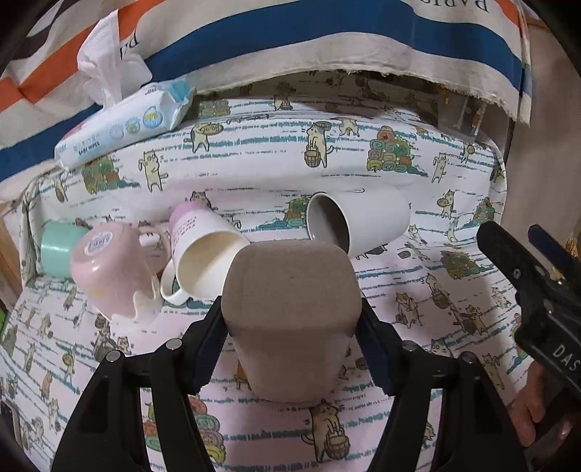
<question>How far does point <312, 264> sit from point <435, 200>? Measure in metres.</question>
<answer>Roughly 0.32 m in a straight line.</answer>
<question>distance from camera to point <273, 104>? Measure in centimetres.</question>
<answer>The camera is 28 cm from point <273, 104>.</answer>
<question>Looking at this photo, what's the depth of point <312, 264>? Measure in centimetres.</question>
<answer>11 cm from the camera.</answer>
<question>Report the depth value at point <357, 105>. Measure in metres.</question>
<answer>Estimated at 0.30 m.</answer>
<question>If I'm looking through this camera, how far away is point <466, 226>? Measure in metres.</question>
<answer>Roughly 0.34 m from the viewpoint.</answer>
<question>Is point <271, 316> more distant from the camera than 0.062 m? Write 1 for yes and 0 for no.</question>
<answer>1</answer>
